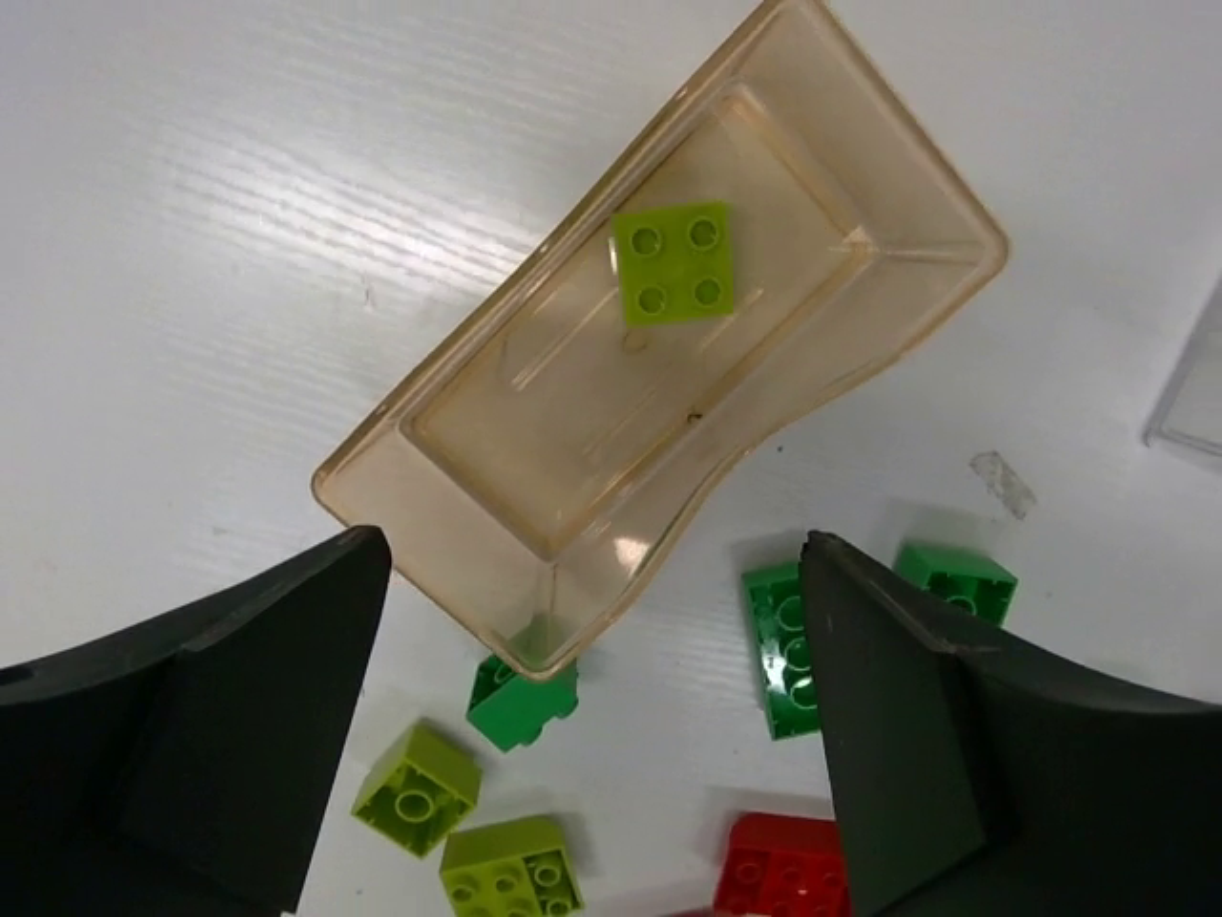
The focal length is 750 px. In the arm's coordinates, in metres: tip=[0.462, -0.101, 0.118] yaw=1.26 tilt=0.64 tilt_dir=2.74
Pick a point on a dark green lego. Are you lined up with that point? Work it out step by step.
Dark green lego: pixel (965, 577)
Going straight down, the gripper lands at: (575, 442)
Offset right in the picture ~ 0.127 m
Offset up in the picture ~ -0.041 m
Picture right, in the arm's axes = (cos(yaw), sin(yaw)) = (cos(1.26), sin(1.26)) = (0.306, 0.952)
Picture up, in the arm's axes = (-sin(yaw), cos(yaw)) = (-0.952, 0.306)
Move = offset right * picture right + offset up * picture up = 0.127 * (0.306, 0.952) + (-0.041) * (-0.952, 0.306) = (0.078, 0.108) m
Goal = tip + move = (0.462, -0.101) + (0.078, 0.108) = (0.540, 0.007) m
Length of the move = sqrt(0.078**2 + 0.108**2) = 0.133 m
Lined up (within 0.02 m)? 0.133 >= 0.02, so no
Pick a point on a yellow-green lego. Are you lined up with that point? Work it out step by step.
Yellow-green lego: pixel (422, 788)
Going straight down, the gripper lands at: (575, 442)
Offset right in the picture ~ -0.053 m
Offset up in the picture ~ -0.118 m
Picture right, in the arm's axes = (cos(yaw), sin(yaw)) = (cos(1.26), sin(1.26)) = (0.306, 0.952)
Picture up, in the arm's axes = (-sin(yaw), cos(yaw)) = (-0.952, 0.306)
Move = offset right * picture right + offset up * picture up = -0.053 * (0.306, 0.952) + (-0.118) * (-0.952, 0.306) = (0.096, -0.087) m
Goal = tip + move = (0.462, -0.101) + (0.096, -0.087) = (0.558, -0.188) m
Length of the move = sqrt(0.096**2 + (-0.087)**2) = 0.130 m
Lined up (within 0.02 m)? 0.130 >= 0.02, so no
